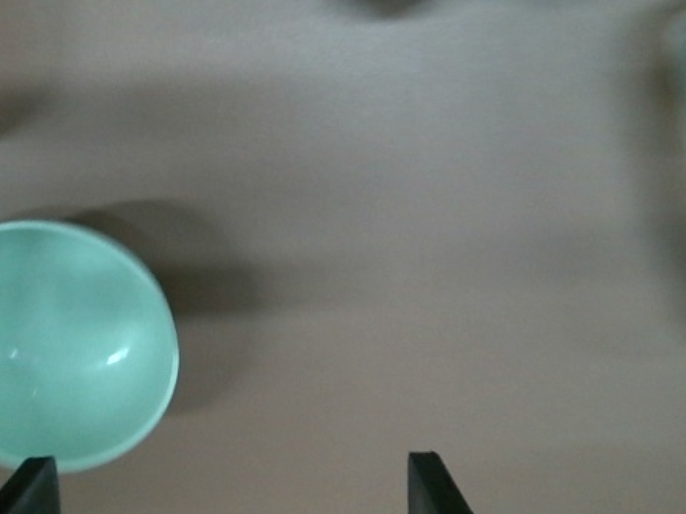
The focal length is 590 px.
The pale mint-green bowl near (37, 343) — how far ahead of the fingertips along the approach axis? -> Around 181 mm forward.
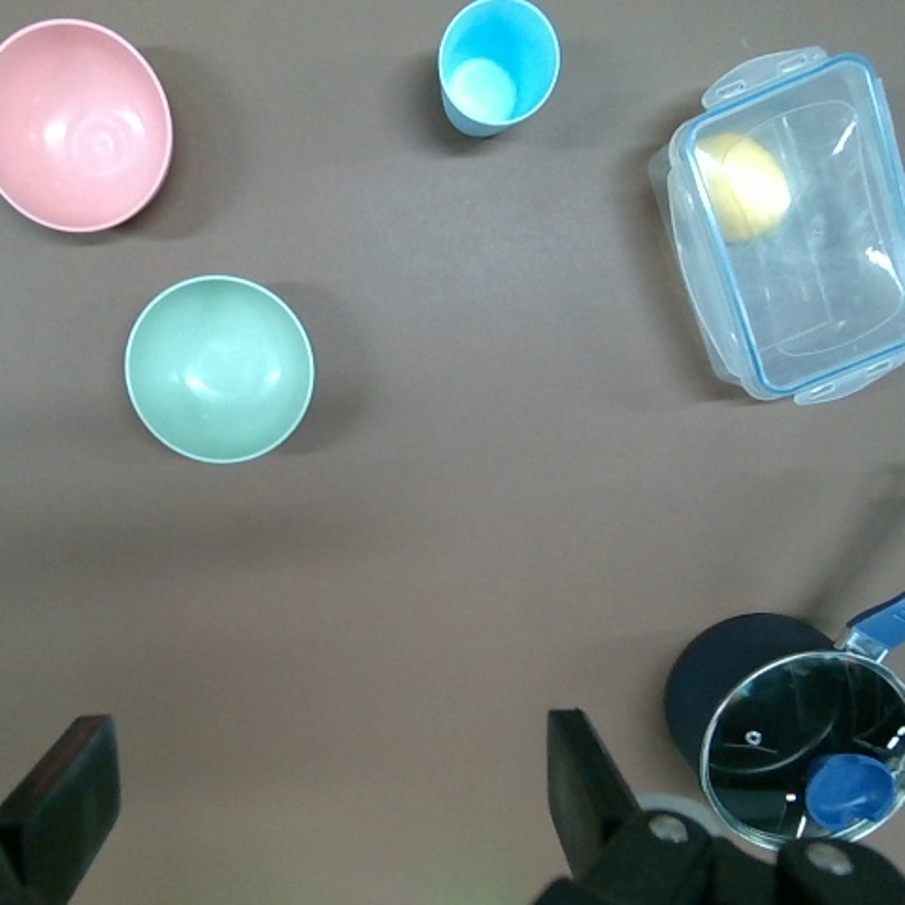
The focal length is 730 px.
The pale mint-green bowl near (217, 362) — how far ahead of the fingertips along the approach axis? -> Around 423 mm forward.
